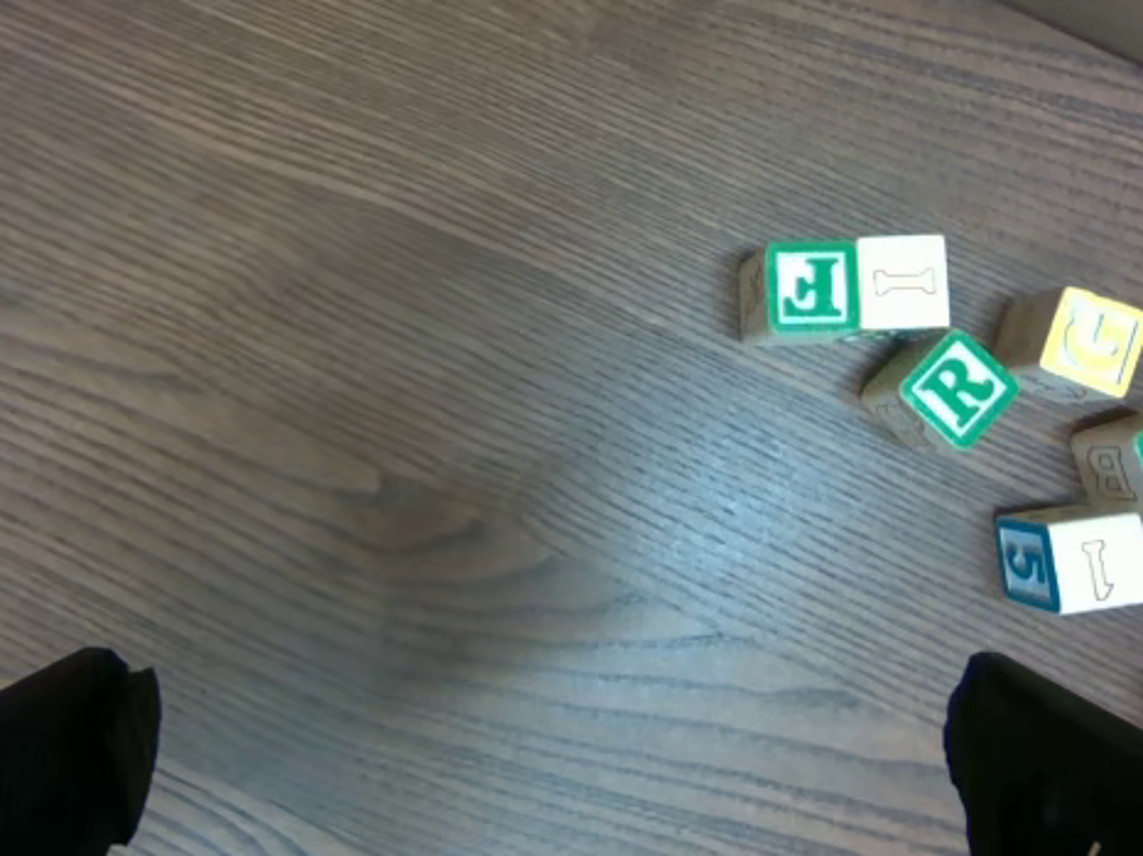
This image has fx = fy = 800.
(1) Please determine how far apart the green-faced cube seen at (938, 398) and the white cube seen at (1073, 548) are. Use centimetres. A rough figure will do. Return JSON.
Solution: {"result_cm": 6}
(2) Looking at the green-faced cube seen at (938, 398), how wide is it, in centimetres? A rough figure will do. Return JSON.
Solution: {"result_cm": 4}
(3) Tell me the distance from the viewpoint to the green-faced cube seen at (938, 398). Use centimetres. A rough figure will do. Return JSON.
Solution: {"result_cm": 25}
